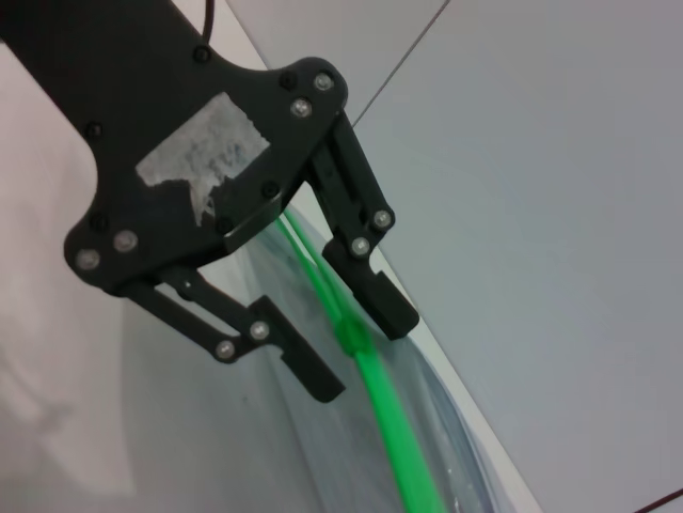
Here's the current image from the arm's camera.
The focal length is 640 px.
Query: Which object has the greater depth, the spot at pixel (474, 302) or the spot at pixel (195, 90)?
(a) the spot at pixel (474, 302) (b) the spot at pixel (195, 90)
Result: (a) the spot at pixel (474, 302)
Query: If I'm looking through this camera, how far away is the spot at pixel (220, 423)?
(a) 37.1 centimeters (b) 21.5 centimeters (c) 7.2 centimeters (d) 12.4 centimeters
Result: (a) 37.1 centimeters
Query: What is the distance between the camera and the spot at pixel (8, 107)?
(a) 43.4 centimeters (b) 73.8 centimeters (c) 213.4 centimeters (d) 125.5 centimeters
Result: (a) 43.4 centimeters
Query: Give the depth of the spot at pixel (601, 158) relative to the camera.
(a) 44.8 centimeters (b) 26.4 centimeters
Result: (a) 44.8 centimeters
Query: what's the real distance the spot at pixel (601, 158) to the spot at pixel (634, 460)
(a) 14.7 centimeters (b) 21.0 centimeters
Result: (b) 21.0 centimeters
